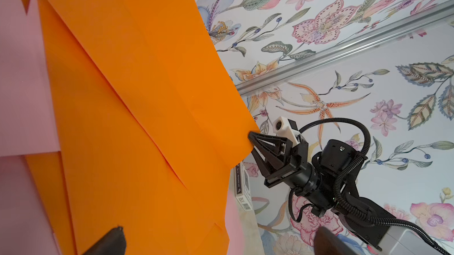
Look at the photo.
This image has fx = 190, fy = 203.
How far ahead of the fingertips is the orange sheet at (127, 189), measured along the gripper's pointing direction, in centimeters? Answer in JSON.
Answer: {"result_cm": 4.9}
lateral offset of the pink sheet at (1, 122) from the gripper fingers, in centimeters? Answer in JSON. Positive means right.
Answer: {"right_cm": -10.2}
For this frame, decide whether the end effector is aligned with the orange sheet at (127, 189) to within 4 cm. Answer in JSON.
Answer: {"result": false}
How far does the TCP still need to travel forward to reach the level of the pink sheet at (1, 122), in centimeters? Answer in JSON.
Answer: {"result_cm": 1.9}
